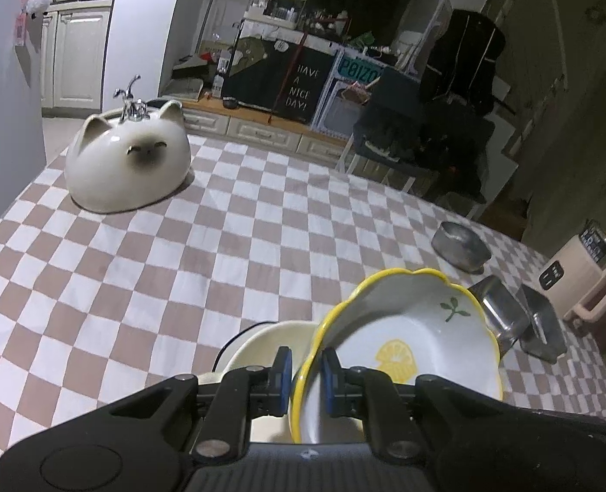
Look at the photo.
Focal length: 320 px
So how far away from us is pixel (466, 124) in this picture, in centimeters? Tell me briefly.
180 centimetres, roughly.
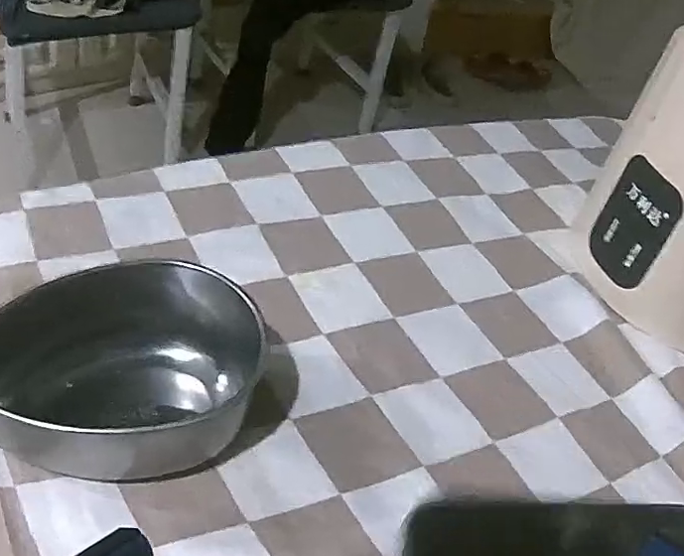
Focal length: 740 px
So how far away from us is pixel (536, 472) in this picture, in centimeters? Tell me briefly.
30 centimetres, roughly.
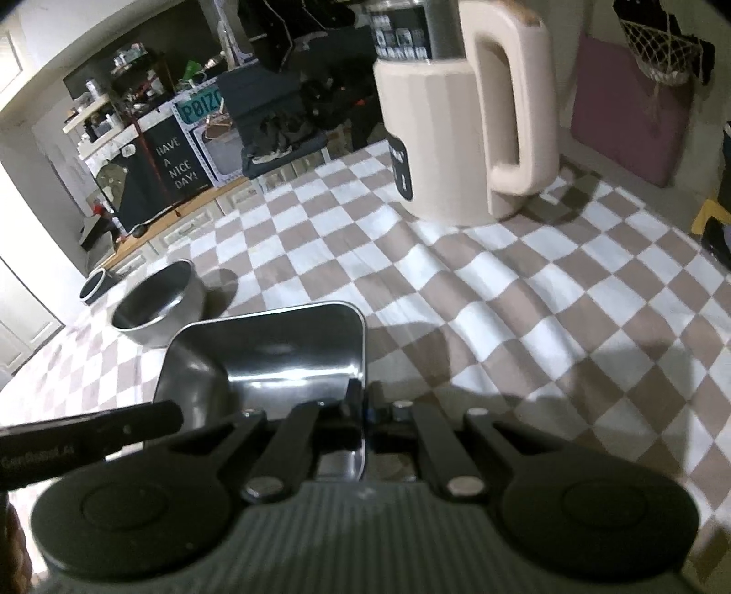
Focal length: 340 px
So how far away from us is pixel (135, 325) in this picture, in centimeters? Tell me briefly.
29 centimetres, roughly.
